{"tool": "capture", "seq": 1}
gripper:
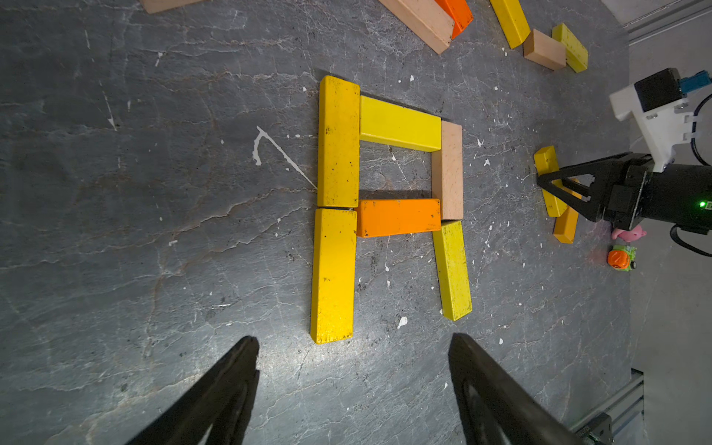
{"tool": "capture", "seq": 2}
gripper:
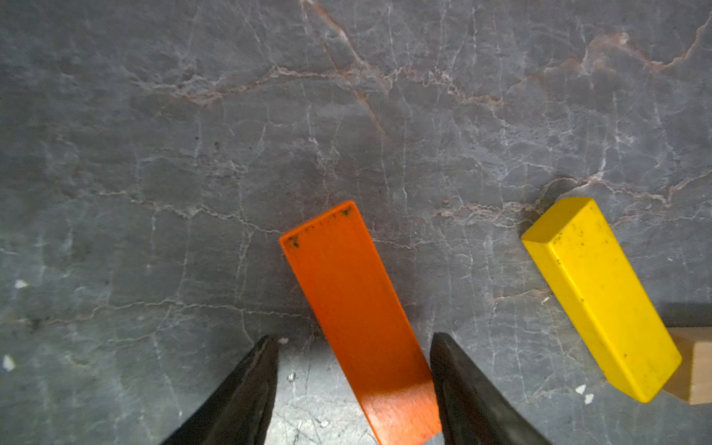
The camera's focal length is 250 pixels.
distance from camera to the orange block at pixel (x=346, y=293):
8.2 centimeters
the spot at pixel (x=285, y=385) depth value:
9.5 centimeters
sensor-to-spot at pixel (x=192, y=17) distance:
8.5 centimeters
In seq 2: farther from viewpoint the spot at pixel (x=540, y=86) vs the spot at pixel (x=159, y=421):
the spot at pixel (x=540, y=86)
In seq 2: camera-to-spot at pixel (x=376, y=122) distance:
9.8 centimeters
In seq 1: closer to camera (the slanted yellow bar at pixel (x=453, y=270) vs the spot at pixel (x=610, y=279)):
the slanted yellow bar at pixel (x=453, y=270)
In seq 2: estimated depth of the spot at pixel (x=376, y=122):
9.8 centimeters
